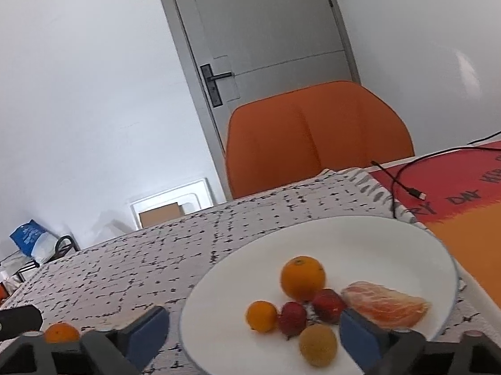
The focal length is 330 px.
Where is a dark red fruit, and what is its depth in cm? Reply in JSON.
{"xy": [293, 315], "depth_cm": 22.6}
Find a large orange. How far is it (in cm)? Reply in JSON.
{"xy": [303, 277], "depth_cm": 25.5}
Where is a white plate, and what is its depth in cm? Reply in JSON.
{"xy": [397, 255], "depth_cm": 25.4}
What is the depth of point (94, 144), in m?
1.66
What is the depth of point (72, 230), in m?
1.85
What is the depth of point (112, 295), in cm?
37.6
